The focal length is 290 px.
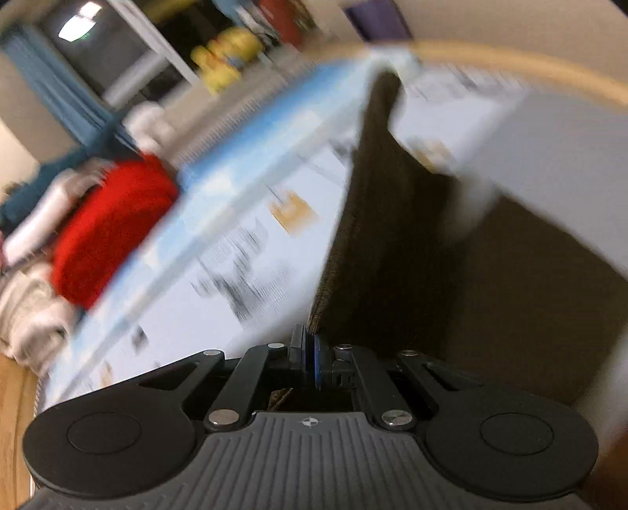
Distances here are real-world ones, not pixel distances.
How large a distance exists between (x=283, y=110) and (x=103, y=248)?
29.31 inches

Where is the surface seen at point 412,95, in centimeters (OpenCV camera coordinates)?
(21.3, -37.2, 54.3)

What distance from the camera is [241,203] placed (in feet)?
2.109

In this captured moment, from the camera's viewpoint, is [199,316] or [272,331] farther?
[199,316]

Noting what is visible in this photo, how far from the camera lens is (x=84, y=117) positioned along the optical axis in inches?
48.48

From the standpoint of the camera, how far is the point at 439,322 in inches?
9.47

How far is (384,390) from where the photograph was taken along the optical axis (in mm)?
70

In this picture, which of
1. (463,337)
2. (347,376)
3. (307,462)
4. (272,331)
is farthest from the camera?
(272,331)

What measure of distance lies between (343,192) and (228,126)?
2.967ft

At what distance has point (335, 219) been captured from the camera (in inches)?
17.74

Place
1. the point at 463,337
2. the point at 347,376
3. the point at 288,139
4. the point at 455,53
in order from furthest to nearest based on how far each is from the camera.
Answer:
the point at 288,139, the point at 455,53, the point at 463,337, the point at 347,376

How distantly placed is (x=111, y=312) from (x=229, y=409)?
0.904 metres

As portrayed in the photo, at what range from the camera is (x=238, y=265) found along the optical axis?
51.5cm

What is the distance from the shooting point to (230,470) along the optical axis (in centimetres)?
4.2

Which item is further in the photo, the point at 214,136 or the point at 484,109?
the point at 214,136

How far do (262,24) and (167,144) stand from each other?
756mm

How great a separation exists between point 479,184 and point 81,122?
2.038 metres

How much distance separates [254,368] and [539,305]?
0.804ft

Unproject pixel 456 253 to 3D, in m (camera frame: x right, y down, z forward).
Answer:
(0.150, -0.014, 0.288)

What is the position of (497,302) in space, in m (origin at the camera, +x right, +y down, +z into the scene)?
(0.161, 0.032, 0.224)

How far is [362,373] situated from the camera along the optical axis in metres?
0.081

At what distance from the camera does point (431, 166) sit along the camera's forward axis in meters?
0.403

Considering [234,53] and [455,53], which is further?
[234,53]
